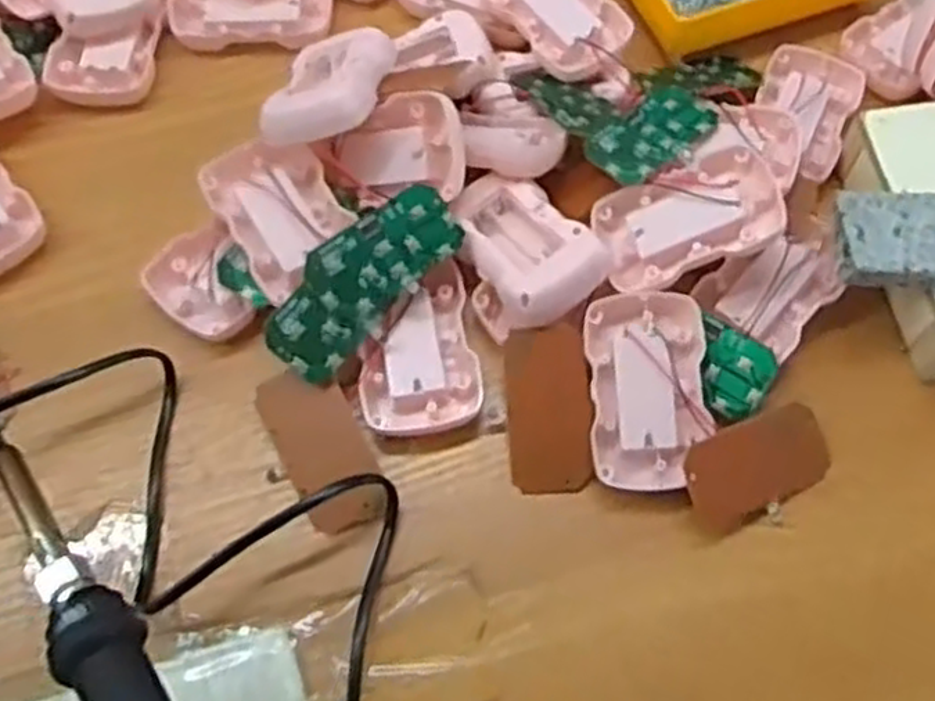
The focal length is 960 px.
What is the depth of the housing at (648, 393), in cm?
43.6
